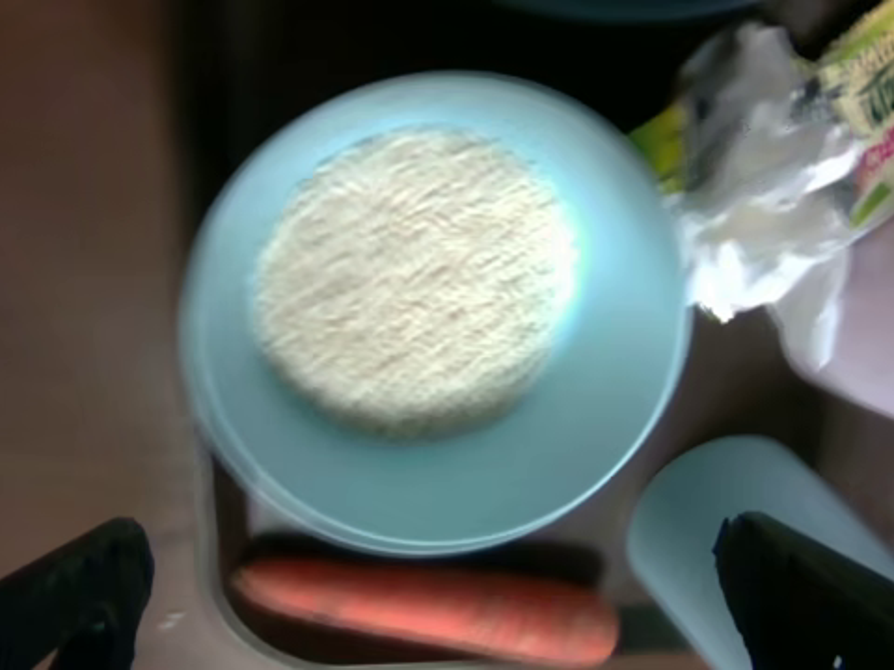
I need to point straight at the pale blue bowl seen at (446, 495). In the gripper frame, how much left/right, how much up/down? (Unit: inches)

Go 0.1 inches right and 1.8 inches down.

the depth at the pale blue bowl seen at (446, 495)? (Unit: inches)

It's 6.8 inches away.

